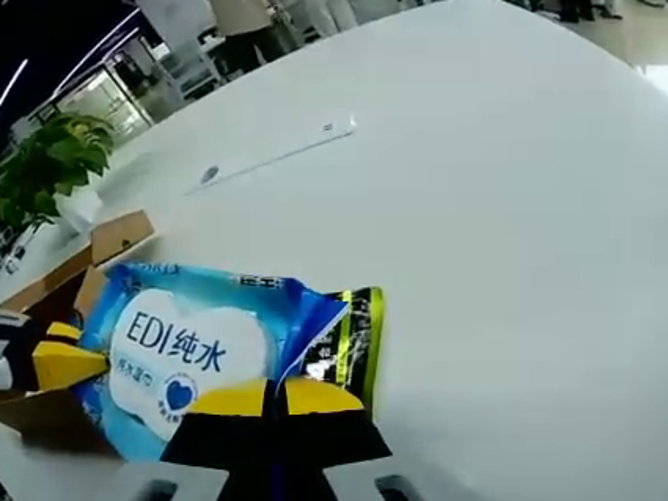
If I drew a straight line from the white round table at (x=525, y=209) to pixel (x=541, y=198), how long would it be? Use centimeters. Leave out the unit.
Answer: 2
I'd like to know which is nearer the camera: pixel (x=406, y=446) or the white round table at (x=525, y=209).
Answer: pixel (x=406, y=446)
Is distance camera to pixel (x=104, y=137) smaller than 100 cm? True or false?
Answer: True
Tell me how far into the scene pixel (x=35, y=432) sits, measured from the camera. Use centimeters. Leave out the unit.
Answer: 26
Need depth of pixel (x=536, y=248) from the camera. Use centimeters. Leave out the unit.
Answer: 22
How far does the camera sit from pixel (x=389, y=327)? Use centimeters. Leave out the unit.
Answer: 23
